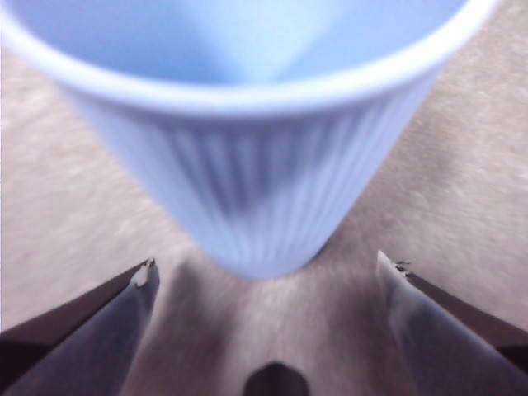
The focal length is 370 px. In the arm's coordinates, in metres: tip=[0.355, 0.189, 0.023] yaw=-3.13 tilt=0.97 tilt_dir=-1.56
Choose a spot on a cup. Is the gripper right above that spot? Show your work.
Cup: at (248, 165)
Going straight down, the gripper lands at: (270, 268)
Gap right in the picture ≈ -0.004 m
Gap up in the picture ≈ -0.021 m (as if seen from straight overhead; perspective puts the point's pixel above the landing spot)
Picture right, in the arm's axes = (cos(yaw), sin(yaw)) = (cos(-3.13), sin(-3.13)) = (-1.000, -0.012)
Picture up, in the arm's axes = (-sin(yaw), cos(yaw)) = (0.012, -1.000)
Move = gap right * picture right + gap up * picture up = -0.004 * (-1.000, -0.012) + (-0.021) * (0.012, -1.000) = (0.004, 0.021) m
Target = tip + move = (0.355, 0.189) + (0.004, 0.021) = (0.359, 0.210) m
Distance to move = sqrt(0.004^2 + 0.021^2) = 0.021 m
Lined up (within 0.02 m)? 0.021 >= 0.02, so no
